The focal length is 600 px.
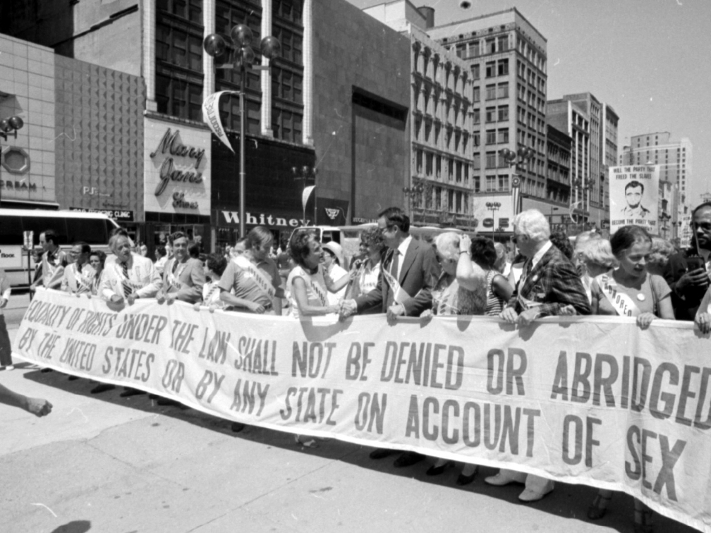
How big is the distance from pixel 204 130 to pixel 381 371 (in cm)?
3591

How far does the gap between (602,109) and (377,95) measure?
81.5 ft

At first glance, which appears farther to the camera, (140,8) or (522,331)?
(140,8)

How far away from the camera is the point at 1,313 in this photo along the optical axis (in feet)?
27.0

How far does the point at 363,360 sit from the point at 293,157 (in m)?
42.2

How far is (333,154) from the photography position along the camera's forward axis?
5096 cm

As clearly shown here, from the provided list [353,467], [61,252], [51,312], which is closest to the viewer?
[353,467]

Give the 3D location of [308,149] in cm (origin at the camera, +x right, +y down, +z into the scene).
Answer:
(-370, -926, 4733)

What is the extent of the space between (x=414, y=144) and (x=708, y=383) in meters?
60.7

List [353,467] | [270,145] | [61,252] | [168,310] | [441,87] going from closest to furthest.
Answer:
[353,467]
[168,310]
[61,252]
[270,145]
[441,87]

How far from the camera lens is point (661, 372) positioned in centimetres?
358

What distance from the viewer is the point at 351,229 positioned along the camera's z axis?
3064cm

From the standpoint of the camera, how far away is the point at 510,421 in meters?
4.10

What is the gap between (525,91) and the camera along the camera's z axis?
6560 cm

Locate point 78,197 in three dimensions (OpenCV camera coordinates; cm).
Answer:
(-1409, -350, 3049)

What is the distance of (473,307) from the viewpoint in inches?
180

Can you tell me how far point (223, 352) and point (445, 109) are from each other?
214ft

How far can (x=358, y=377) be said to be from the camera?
15.8ft

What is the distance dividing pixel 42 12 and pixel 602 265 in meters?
43.5

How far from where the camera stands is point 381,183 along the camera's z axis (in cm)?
5823

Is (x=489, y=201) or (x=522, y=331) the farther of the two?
(x=489, y=201)

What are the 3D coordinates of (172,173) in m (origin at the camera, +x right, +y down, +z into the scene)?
(-10.87, -5.55, 35.60)

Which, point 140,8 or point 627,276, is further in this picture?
point 140,8
